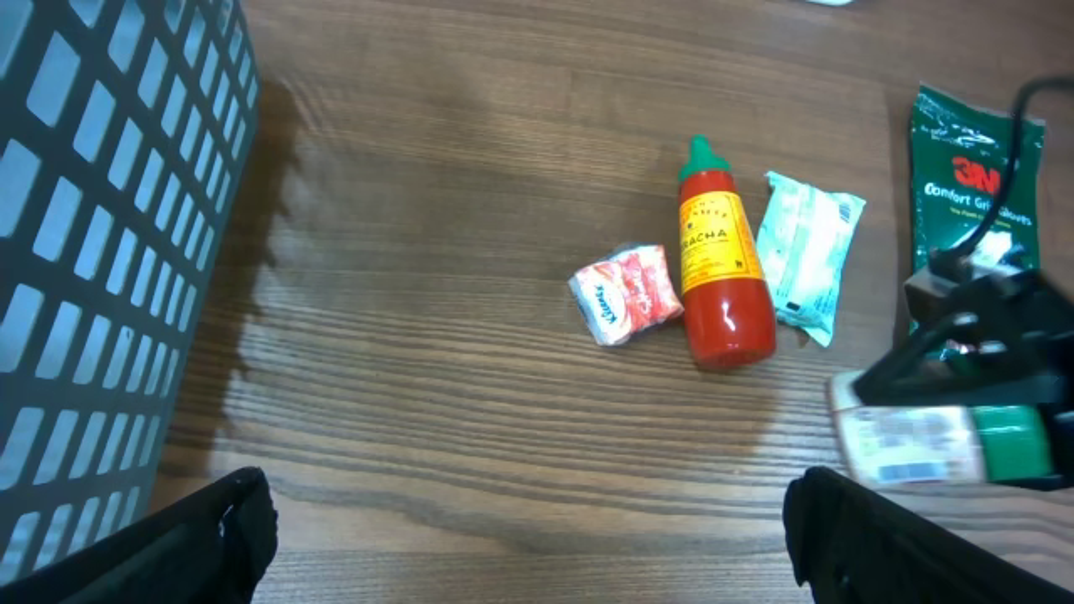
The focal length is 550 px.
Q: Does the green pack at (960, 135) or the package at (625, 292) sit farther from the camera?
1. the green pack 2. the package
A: 1
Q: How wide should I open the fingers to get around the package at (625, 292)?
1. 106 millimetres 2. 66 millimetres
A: 2
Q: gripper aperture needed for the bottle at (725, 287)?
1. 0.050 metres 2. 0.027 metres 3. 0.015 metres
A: 1
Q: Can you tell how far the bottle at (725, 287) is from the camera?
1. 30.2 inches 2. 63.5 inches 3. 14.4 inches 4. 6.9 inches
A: 3
